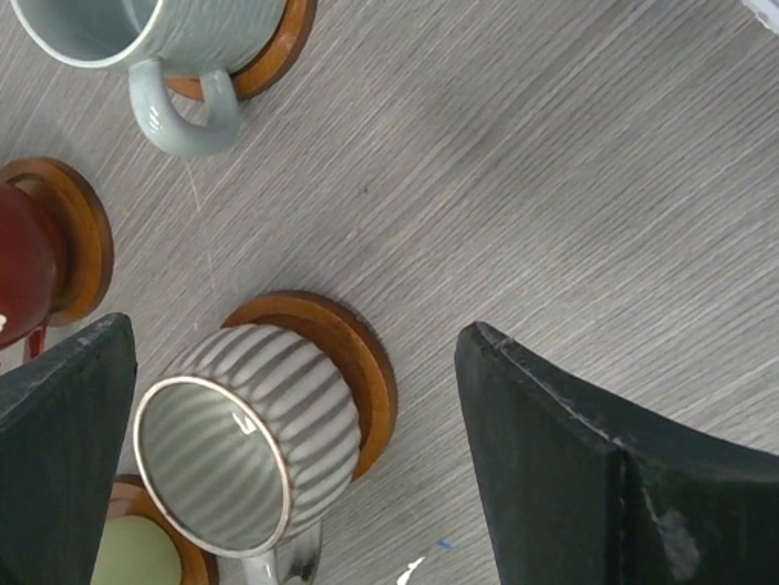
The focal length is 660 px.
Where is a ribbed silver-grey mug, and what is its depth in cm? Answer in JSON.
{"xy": [231, 391], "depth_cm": 27.5}
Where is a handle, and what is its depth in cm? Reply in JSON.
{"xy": [187, 138], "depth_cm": 27.8}
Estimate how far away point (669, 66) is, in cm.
25.7
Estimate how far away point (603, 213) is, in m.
0.28
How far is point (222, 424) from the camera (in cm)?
35.4
